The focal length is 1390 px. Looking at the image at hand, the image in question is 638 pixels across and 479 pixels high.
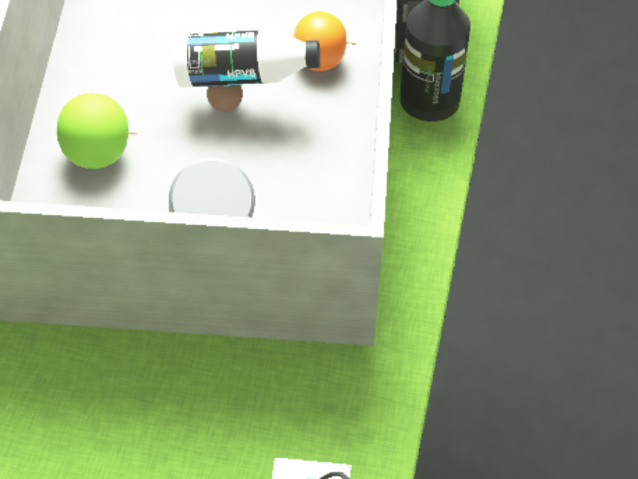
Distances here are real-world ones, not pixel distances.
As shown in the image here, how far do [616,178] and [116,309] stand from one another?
61.80 inches

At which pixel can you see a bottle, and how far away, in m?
(434, 55), 1.477 m

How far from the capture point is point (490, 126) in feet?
9.120

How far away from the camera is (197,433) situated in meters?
1.299

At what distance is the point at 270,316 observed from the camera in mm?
1339

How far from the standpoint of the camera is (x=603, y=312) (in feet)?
8.194

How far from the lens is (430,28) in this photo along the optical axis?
4.796 ft

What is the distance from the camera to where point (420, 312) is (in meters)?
1.391

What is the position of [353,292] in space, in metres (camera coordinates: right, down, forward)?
(0.033, 0.050, 1.299)

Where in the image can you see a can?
[212,189]

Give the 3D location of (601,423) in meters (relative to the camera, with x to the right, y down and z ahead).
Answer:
(0.480, 0.314, 2.350)

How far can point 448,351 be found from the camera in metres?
2.439

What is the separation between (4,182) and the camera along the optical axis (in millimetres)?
1440
